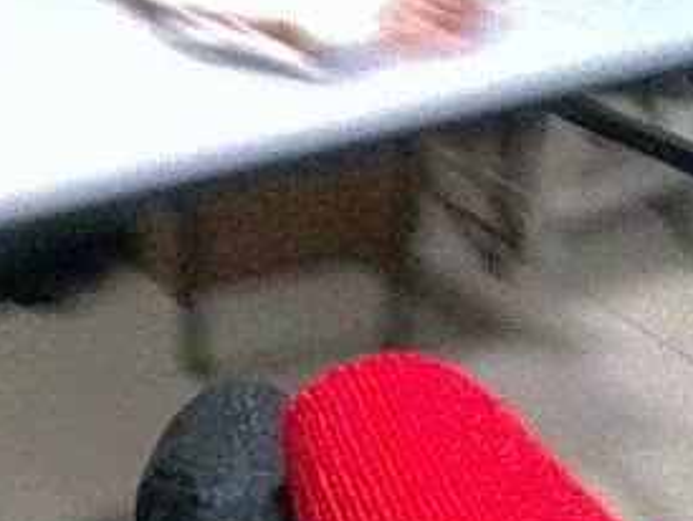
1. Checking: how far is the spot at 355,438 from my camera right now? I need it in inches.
2.8 inches
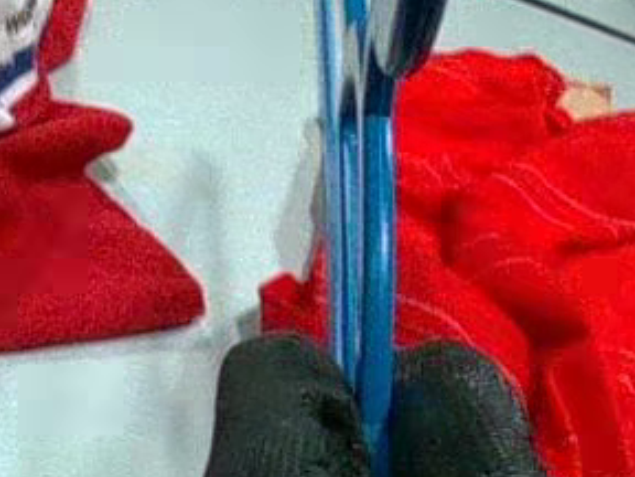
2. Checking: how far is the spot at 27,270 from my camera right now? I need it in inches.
10.7 inches
